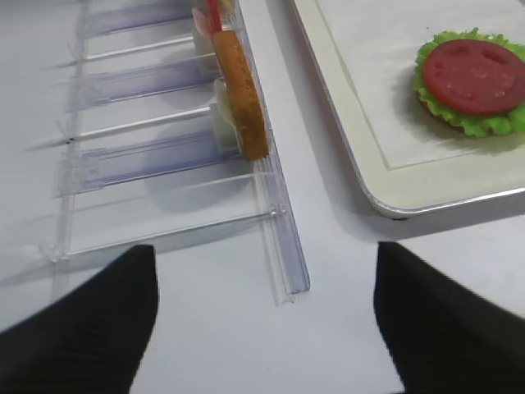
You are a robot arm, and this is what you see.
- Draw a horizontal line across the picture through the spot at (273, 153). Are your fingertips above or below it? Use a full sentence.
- The fingertips appear below the spot at (273, 153) in the picture.
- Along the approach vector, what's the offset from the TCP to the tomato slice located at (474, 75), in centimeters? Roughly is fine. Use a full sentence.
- The gripper's remaining advance to be level with the tomato slice located at (474, 75) is 24 cm.
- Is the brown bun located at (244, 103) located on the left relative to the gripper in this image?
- Yes
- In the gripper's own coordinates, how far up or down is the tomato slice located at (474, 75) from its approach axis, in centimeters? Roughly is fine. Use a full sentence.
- The gripper's vertical error to the tomato slice located at (474, 75), expressed in its own frame, is 3 cm up.
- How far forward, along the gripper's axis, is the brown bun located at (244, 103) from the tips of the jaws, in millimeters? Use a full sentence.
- In the pointing direction, the distance still to close between the jaws and the brown bun located at (244, 103) is 161 mm.
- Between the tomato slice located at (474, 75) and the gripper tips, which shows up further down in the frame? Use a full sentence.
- In the frame, the gripper tips appear further down.
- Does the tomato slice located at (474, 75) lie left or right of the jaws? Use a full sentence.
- To grasp the tomato slice located at (474, 75), the jaws have to slide right.
